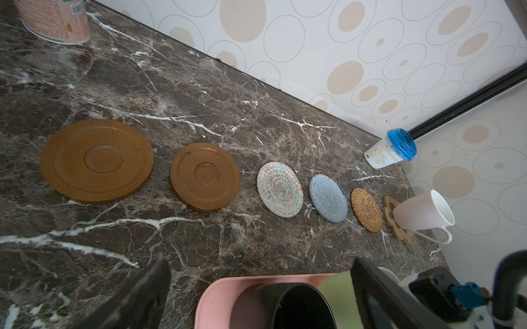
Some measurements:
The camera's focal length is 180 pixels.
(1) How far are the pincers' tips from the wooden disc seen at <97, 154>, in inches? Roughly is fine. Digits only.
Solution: 10
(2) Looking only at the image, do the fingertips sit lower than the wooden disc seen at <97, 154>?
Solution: yes
